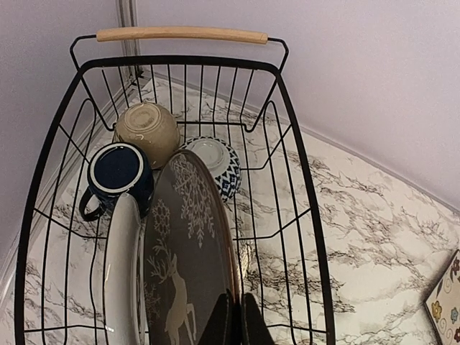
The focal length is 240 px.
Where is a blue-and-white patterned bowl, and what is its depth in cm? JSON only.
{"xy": [218, 154], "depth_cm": 34.4}
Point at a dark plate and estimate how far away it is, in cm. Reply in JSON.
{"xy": [189, 265], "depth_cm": 13.4}
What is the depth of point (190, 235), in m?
0.136
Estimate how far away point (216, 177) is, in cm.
33.8
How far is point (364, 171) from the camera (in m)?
0.481
